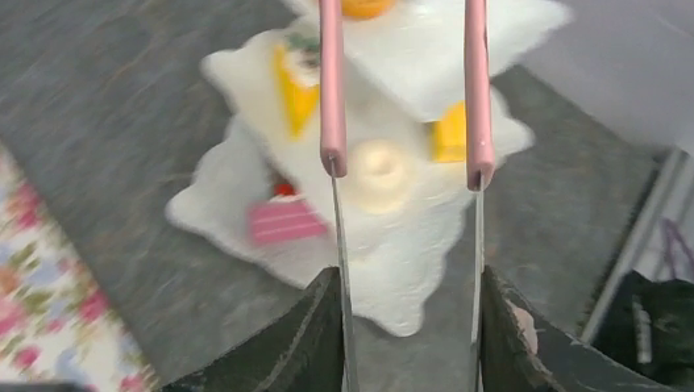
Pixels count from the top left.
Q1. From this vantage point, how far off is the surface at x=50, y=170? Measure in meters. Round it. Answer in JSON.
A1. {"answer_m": 0.54}

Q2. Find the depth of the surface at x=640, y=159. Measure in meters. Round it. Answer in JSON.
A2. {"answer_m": 0.67}

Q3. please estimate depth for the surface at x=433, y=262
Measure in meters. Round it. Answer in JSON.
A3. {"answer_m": 0.54}

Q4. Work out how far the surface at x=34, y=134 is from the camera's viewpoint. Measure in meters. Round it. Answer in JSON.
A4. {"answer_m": 0.55}

